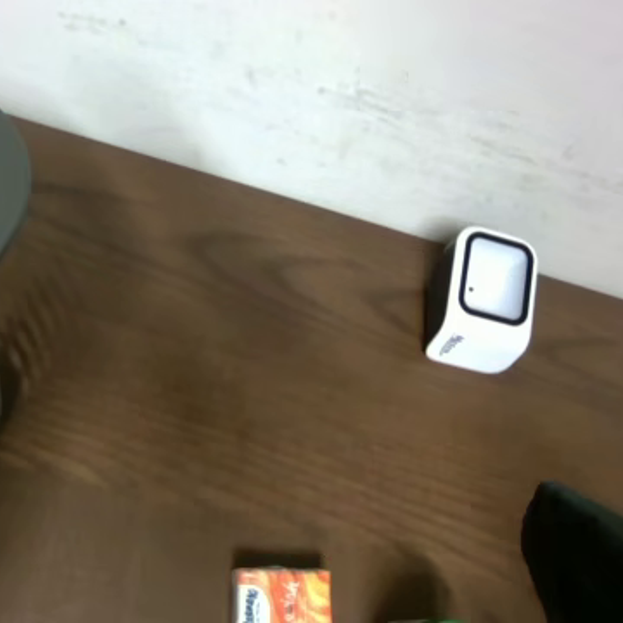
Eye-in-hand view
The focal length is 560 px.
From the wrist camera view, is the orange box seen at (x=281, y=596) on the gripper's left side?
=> nope
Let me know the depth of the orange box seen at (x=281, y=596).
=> approx. 40 centimetres
